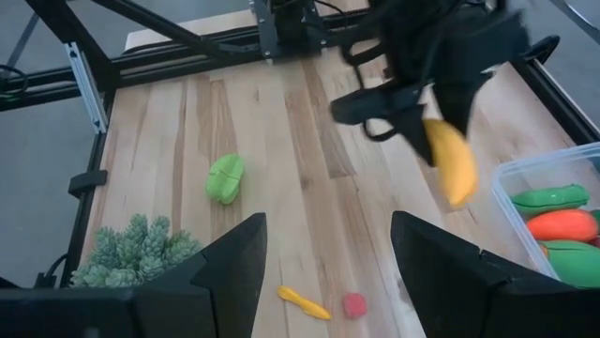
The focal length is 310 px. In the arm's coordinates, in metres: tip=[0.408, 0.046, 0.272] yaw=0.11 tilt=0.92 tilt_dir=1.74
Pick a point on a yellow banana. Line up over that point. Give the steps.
Yellow banana: pixel (311, 308)
Spot straight below the gripper: (330, 317)
Error right in the picture ≈ -0.022 m
Error up in the picture ≈ 0.008 m
Picture right, in the arm's axes = (cos(yaw), sin(yaw)) = (cos(0.11), sin(0.11)) = (0.994, 0.110)
Picture up, in the arm's axes = (-sin(yaw), cos(yaw)) = (-0.110, 0.994)
Move = error right × picture right + error up × picture up = -0.022 × (0.994, 0.110) + 0.008 × (-0.110, 0.994) = (-0.023, 0.006) m
Target = tip + move = (0.408, 0.046) + (-0.023, 0.006) = (0.385, 0.052) m
Distance to move = √((-0.023)² + 0.006²) = 0.024 m
Already lined up (within 0.02 m)? 0.024 ≥ 0.02, so no
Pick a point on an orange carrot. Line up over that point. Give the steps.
Orange carrot: pixel (569, 224)
Spot straight below the gripper: (330, 317)
Error right in the picture ≈ 0.275 m
Error up in the picture ≈ 0.088 m
Picture right, in the arm's axes = (cos(yaw), sin(yaw)) = (cos(0.11), sin(0.11)) = (0.994, 0.110)
Picture up, in the arm's axes = (-sin(yaw), cos(yaw)) = (-0.110, 0.994)
Move = error right × picture right + error up × picture up = 0.275 × (0.994, 0.110) + 0.088 × (-0.110, 0.994) = (0.264, 0.118) m
Target = tip + move = (0.408, 0.046) + (0.264, 0.118) = (0.672, 0.164) m
Distance to move = √(0.264² + 0.118²) = 0.289 m
Already lined up (within 0.02 m)? 0.289 ≥ 0.02, so no
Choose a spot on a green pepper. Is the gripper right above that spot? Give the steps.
Green pepper: pixel (547, 200)
Spot straight below the gripper: (330, 317)
Error right in the picture ≈ 0.270 m
Error up in the picture ≈ 0.123 m
Picture right, in the arm's axes = (cos(yaw), sin(yaw)) = (cos(0.11), sin(0.11)) = (0.994, 0.110)
Picture up, in the arm's axes = (-sin(yaw), cos(yaw)) = (-0.110, 0.994)
Move = error right × picture right + error up × picture up = 0.270 × (0.994, 0.110) + 0.123 × (-0.110, 0.994) = (0.255, 0.152) m
Target = tip + move = (0.408, 0.046) + (0.255, 0.152) = (0.663, 0.198) m
Distance to move = √(0.255² + 0.152²) = 0.297 m
Lined up (within 0.02 m)? 0.297 ≥ 0.02, so no
